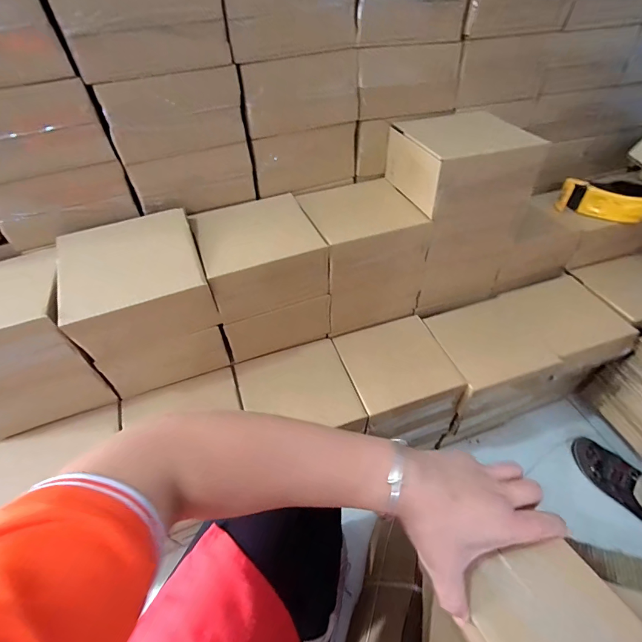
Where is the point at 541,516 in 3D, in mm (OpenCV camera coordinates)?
(188, 167, 302)

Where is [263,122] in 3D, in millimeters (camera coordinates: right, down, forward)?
(-97, -333, 596)

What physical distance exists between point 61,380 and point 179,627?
0.406 metres

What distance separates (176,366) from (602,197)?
964mm

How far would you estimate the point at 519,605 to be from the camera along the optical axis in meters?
0.290

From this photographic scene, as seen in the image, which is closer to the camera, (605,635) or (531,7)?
(605,635)

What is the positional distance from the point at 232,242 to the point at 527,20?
66.1cm

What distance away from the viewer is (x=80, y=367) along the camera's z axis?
0.555m

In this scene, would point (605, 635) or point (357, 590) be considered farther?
point (357, 590)

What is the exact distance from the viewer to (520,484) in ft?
1.058

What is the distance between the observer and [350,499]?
0.915ft

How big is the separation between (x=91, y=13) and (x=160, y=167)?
0.194 m

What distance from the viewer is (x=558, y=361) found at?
26.21 inches

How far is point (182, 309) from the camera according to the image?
1.752ft

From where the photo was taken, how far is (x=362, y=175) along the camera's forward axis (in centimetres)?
72.6

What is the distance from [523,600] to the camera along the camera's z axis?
0.955 feet

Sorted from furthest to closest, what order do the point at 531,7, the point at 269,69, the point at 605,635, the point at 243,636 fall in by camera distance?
the point at 531,7
the point at 269,69
the point at 243,636
the point at 605,635

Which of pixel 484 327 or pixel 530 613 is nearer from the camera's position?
pixel 530 613

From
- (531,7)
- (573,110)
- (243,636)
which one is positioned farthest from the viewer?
(573,110)

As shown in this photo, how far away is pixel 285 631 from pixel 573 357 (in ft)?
2.128

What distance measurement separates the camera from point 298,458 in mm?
280

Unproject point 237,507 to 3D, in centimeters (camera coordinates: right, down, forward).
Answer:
(-6.2, 13.9, 26.5)

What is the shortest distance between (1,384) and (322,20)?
72.6 cm
